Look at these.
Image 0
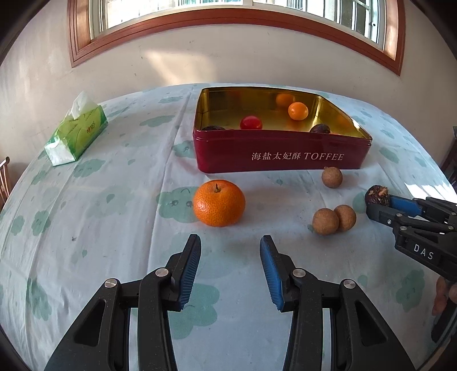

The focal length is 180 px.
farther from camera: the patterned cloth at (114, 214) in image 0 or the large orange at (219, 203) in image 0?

the patterned cloth

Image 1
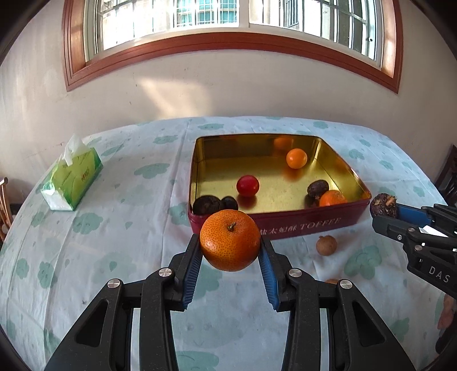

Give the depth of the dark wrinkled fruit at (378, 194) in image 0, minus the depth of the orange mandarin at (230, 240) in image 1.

47 mm

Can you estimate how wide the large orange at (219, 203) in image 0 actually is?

about 42 mm

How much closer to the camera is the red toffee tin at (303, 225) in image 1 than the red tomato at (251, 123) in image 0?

44 mm

